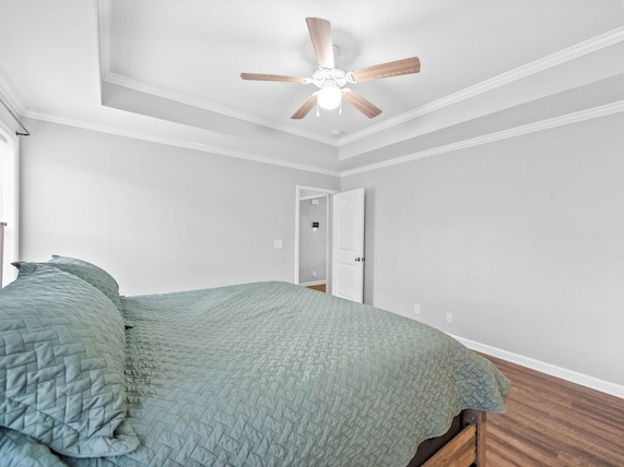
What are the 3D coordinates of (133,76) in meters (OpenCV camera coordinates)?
(-1.52, -1.34, 2.56)

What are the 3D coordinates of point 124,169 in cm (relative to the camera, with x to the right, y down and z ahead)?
(-200, -68, 321)

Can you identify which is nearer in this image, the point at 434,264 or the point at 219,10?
the point at 219,10

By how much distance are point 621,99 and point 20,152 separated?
5.11 meters

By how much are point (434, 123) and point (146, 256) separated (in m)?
3.38

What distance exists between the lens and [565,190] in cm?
258

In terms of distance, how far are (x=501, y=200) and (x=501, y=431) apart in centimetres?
213

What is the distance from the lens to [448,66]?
2.26 metres

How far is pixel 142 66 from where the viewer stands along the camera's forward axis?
7.85 feet

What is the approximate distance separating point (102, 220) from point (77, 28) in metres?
1.95

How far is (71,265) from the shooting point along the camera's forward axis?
1.56m

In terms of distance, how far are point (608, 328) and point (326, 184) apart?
12.0ft

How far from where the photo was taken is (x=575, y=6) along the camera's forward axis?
5.42 ft

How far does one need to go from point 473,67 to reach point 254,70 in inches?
68.9

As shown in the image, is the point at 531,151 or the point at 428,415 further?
the point at 531,151

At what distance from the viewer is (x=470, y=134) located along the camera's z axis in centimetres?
301

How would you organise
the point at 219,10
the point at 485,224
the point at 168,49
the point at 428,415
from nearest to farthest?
the point at 428,415 → the point at 219,10 → the point at 168,49 → the point at 485,224

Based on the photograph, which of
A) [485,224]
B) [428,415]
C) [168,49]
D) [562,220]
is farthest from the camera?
[485,224]

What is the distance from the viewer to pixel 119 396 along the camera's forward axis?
767mm

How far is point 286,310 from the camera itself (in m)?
1.80

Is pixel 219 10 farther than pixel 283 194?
No

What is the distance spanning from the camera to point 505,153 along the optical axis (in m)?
2.98

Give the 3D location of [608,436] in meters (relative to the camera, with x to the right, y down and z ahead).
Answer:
(1.92, 1.32, 1.83)
